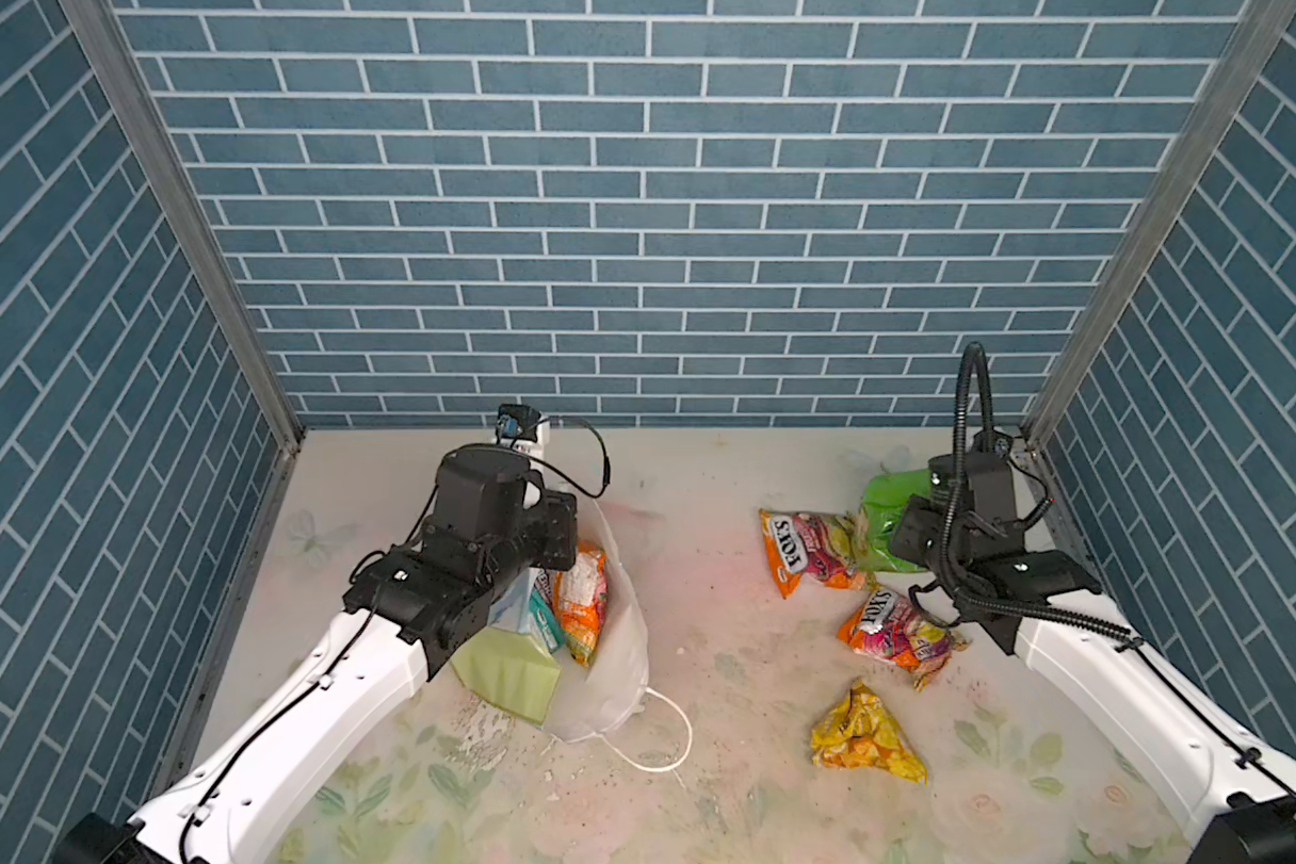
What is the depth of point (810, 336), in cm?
115.0
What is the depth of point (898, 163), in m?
0.951
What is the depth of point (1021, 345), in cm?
116.7
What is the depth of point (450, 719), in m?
0.936
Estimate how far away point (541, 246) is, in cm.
103.6
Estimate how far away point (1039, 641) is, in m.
0.574
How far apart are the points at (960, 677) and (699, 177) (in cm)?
69.4
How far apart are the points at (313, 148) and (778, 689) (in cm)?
86.4
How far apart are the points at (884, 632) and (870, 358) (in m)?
0.441
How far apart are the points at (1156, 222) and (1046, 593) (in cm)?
68.2
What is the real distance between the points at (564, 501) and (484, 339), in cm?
54.1
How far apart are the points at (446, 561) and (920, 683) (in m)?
0.602
